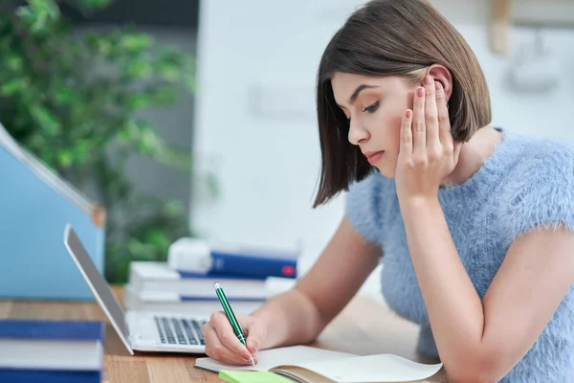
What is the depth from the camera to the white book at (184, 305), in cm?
202.4
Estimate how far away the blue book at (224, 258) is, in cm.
209.0
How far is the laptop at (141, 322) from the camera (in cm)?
177.4
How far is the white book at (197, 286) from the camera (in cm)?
205.0
